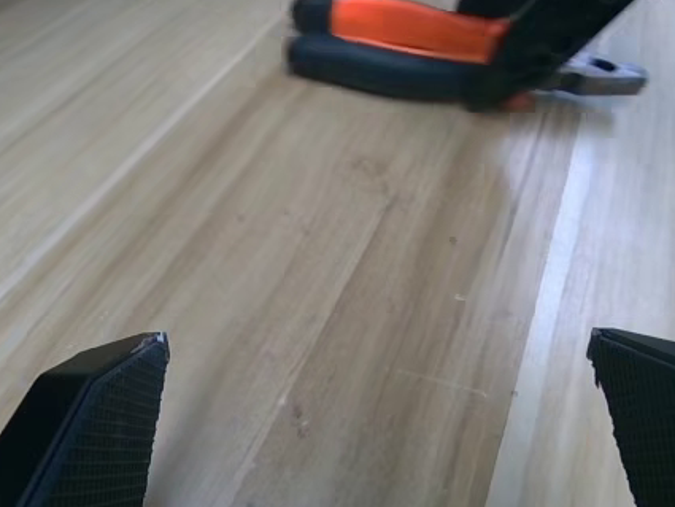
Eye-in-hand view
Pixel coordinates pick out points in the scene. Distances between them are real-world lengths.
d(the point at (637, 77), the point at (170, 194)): 8.0 inches
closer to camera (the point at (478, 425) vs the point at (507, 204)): the point at (478, 425)
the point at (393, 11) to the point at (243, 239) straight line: 5.0 inches
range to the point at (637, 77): 10.7 inches
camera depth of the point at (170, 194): 7.9 inches
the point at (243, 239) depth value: 7.6 inches
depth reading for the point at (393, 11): 10.2 inches
